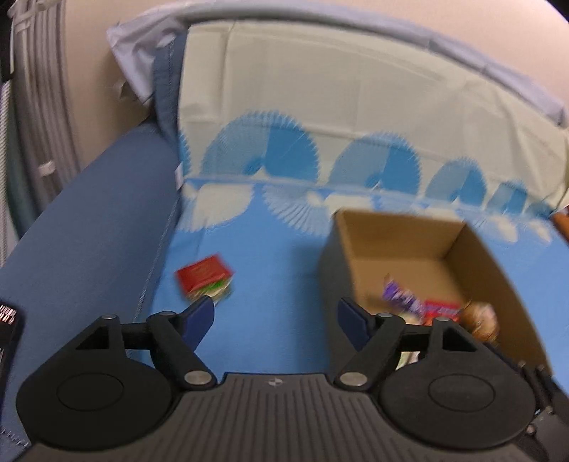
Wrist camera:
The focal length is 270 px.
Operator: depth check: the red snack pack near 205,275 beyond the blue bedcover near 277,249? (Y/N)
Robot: N.
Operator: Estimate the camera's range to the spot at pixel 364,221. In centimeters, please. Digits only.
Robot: 41.5
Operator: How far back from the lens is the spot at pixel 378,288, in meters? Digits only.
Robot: 0.422
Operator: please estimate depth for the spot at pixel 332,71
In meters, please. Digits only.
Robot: 0.509
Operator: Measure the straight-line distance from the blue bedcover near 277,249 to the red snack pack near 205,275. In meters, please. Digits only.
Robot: 0.165
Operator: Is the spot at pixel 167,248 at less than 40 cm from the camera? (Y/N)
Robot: N.
